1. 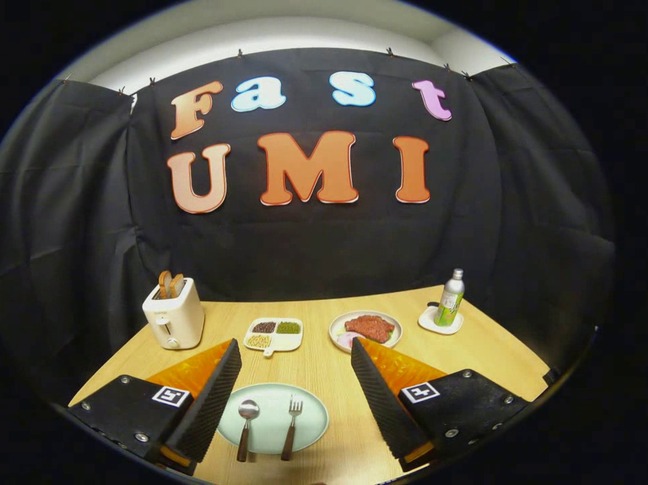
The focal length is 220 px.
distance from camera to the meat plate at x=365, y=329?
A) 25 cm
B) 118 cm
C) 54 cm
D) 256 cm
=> C)
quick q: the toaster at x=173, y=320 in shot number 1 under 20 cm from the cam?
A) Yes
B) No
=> B)
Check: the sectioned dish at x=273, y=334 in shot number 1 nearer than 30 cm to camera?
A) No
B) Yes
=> A)
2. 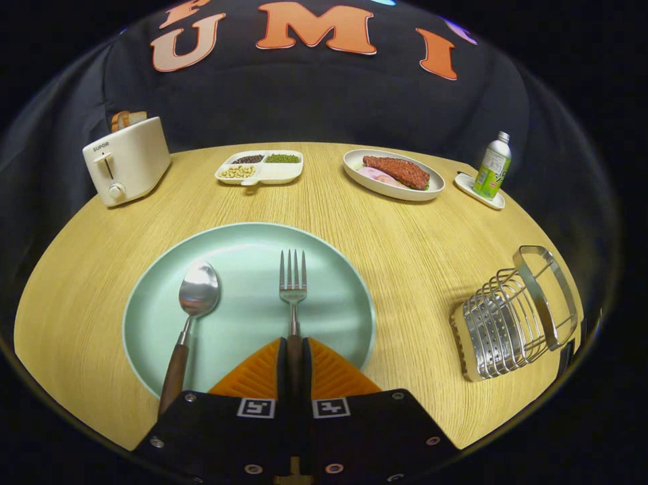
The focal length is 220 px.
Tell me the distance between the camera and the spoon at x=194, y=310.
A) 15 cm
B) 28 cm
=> A)
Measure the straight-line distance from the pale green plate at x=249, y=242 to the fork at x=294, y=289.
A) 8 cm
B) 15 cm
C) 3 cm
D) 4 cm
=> A)
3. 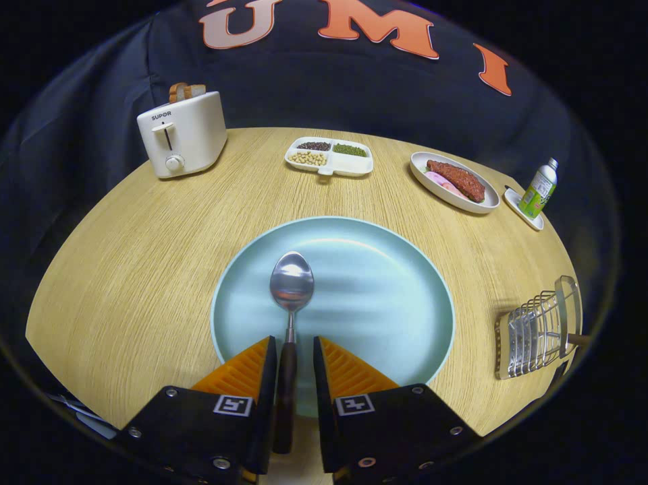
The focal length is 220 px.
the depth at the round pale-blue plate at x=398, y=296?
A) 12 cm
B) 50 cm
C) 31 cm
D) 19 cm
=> D)
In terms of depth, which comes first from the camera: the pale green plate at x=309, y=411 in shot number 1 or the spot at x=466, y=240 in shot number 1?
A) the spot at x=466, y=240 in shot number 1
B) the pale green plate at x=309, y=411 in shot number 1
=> B)
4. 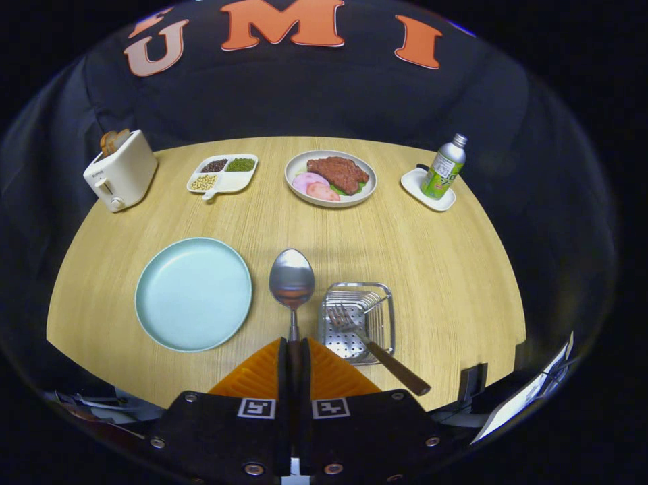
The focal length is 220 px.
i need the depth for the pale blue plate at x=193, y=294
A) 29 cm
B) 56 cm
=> A)
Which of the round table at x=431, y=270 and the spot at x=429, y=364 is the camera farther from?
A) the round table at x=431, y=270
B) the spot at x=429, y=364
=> A)
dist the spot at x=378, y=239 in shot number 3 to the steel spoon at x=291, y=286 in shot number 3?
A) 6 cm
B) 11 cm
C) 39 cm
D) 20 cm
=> B)
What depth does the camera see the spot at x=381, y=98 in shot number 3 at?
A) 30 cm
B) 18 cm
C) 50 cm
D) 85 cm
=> C)
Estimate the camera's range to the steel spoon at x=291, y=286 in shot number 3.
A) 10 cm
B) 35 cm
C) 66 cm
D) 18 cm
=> D)
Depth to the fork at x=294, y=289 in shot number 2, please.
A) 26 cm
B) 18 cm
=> B)
